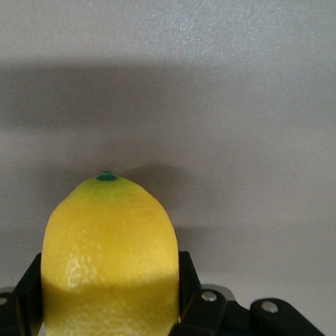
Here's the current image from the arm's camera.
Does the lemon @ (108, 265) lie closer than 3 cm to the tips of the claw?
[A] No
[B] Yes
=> A
